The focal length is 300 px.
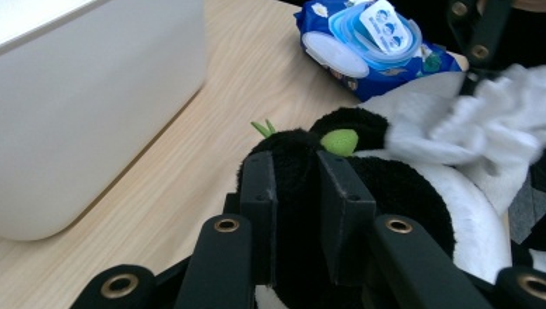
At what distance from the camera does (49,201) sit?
198 mm

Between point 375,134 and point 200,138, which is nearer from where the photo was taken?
point 375,134

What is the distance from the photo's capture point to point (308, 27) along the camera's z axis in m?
0.38

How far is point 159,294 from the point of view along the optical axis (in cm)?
6.0

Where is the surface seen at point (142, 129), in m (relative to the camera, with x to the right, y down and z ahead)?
(-0.114, -0.021, 0.262)

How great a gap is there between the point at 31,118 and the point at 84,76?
0.04 m

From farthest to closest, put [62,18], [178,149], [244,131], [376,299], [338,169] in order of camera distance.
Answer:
1. [244,131]
2. [178,149]
3. [62,18]
4. [338,169]
5. [376,299]

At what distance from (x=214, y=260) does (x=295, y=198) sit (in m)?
0.04

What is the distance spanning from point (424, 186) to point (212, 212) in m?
0.19

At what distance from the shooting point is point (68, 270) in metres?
0.21

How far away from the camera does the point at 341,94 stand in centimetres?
36.9

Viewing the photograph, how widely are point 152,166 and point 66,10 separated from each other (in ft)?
0.48

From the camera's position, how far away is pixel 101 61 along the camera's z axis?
0.19 metres

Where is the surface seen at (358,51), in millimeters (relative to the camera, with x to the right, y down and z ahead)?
(102, -123, 364)

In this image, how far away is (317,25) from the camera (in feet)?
1.25

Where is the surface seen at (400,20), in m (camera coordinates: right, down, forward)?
(0.155, -0.163, 0.371)

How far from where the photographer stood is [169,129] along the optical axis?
0.30m

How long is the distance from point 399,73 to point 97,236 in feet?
1.10

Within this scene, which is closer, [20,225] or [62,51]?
[62,51]

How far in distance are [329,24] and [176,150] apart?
0.25m

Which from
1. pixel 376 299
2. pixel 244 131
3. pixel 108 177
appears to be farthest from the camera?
pixel 244 131

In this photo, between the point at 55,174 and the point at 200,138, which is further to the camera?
the point at 200,138

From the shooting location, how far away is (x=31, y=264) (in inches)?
8.35
